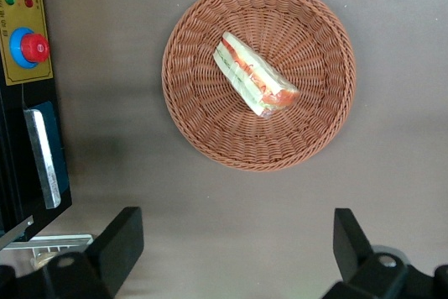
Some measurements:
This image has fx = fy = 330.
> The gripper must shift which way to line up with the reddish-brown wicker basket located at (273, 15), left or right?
right
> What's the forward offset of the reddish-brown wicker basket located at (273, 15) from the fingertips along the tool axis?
14.6 inches
